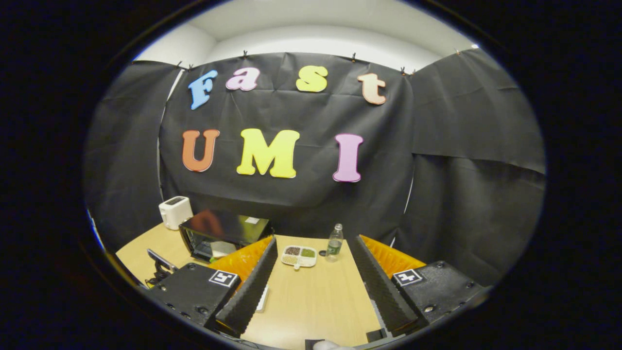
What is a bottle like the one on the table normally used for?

Holding drinks

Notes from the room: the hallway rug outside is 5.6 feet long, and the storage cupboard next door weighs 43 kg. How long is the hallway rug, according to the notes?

5.6 feet

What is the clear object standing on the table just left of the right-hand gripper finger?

A plastic bottle

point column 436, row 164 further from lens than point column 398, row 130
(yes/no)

No

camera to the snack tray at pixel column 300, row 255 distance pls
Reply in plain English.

Approximately 61.6 cm.

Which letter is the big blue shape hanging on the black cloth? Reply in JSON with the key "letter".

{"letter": "F"}

